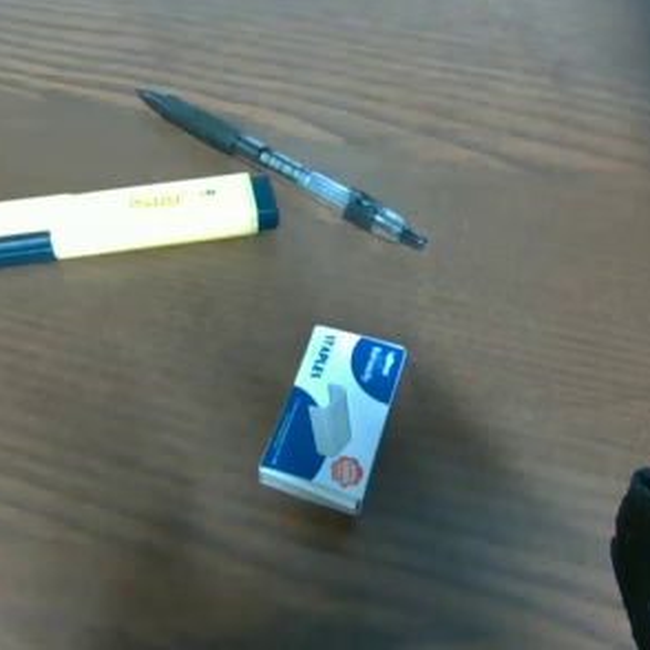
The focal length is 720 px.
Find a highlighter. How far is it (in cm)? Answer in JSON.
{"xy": [51, 228], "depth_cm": 25.8}
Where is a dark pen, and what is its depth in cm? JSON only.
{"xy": [368, 215], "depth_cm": 27.7}
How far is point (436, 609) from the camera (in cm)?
19.6
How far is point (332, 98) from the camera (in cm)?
32.9
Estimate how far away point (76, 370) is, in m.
0.239
